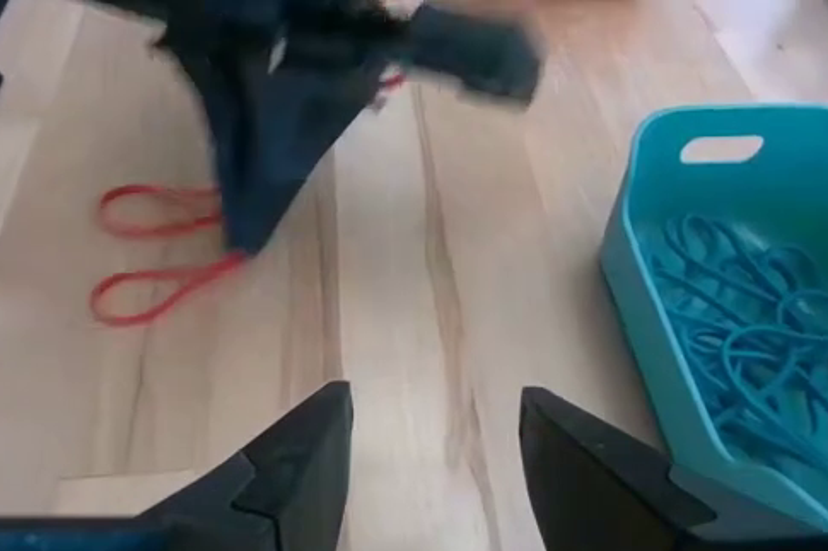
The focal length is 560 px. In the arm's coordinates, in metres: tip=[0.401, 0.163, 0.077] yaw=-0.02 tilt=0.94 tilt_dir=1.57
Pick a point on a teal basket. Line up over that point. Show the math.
Teal basket: pixel (827, 193)
Where the gripper would land: (425, 511)
Gap right in the image ≈ 0.163 m
Gap up in the image ≈ 0.115 m
Image right, in the arm's axes = (cos(yaw), sin(yaw)) = (cos(-0.02), sin(-0.02)) = (1.000, -0.020)
Image up, in the arm's axes = (-sin(yaw), cos(yaw)) = (0.020, 1.000)
Move = gap right × image right + gap up × image up = 0.163 × (1.000, -0.020) + 0.115 × (0.020, 1.000) = (0.165, 0.112) m
Goal = tip + move = (0.401, 0.163) + (0.165, 0.112) = (0.566, 0.275) m
Length of the move = √(0.165² + 0.112²) = 0.199 m
Lined up before moving (within 0.02 m)? 0.199 ≥ 0.02, so no
